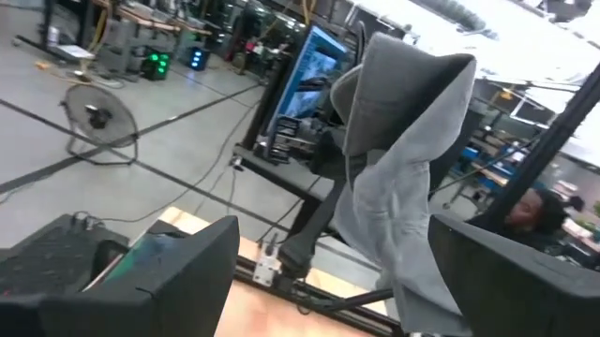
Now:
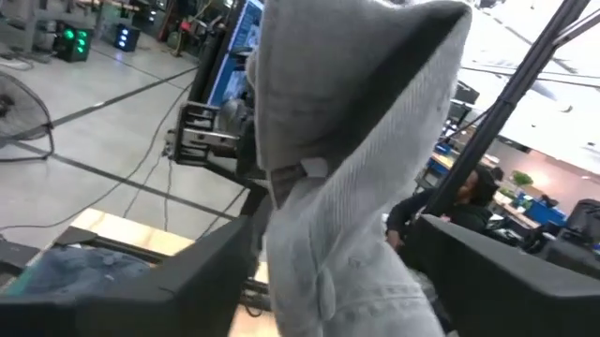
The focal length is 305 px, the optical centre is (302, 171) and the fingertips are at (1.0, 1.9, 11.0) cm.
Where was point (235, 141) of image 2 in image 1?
[312, 146]
